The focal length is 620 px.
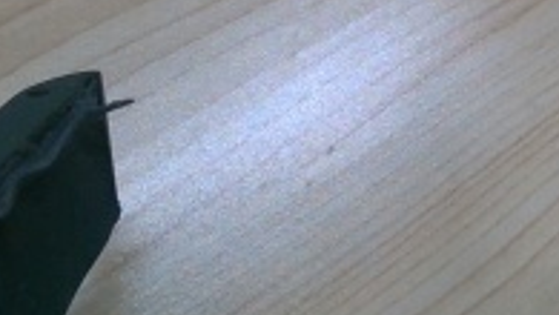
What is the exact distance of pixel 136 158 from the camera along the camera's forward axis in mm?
131

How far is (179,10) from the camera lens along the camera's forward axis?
5.80 inches

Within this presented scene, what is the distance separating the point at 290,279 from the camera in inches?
4.99

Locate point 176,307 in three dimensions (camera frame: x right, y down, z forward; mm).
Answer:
(-19, 28, 121)

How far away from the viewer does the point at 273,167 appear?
13.6cm

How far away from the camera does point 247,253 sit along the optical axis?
0.418ft

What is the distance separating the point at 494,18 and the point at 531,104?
0.027 metres

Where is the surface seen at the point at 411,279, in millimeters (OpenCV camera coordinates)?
(28, 25, 131)

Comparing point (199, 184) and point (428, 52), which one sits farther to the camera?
point (428, 52)

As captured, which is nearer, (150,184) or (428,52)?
(150,184)

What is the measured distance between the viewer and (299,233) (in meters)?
0.131

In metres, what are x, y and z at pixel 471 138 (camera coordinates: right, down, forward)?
(0.046, -0.005, 0.148)

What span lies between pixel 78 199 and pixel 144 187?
3.6cm

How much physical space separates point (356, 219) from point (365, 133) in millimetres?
21

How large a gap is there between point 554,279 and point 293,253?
59 millimetres

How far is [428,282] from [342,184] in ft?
0.090

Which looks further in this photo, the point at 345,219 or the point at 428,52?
the point at 428,52

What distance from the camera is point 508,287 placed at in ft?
0.440

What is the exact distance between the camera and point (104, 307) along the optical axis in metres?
0.119

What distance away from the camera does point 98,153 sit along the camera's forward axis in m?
0.100

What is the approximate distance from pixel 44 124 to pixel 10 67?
2.28 inches
